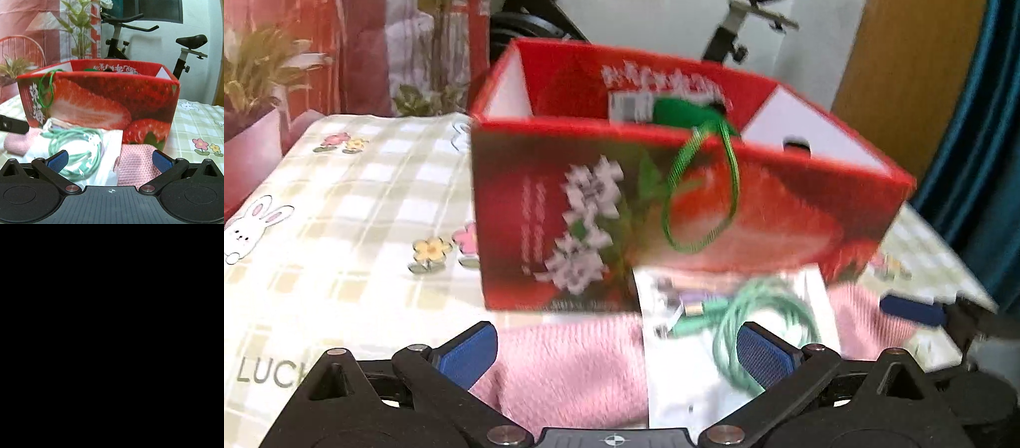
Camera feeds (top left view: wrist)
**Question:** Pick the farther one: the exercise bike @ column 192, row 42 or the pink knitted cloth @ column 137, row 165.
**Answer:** The exercise bike

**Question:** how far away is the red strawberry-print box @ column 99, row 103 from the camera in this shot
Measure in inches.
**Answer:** Approx. 7.3 inches

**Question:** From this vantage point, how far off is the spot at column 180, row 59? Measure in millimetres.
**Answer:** Approx. 781 millimetres

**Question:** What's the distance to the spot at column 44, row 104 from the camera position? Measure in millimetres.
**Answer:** Approx. 221 millimetres

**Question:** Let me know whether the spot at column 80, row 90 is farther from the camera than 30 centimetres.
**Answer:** No

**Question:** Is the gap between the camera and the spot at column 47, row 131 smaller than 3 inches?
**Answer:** No

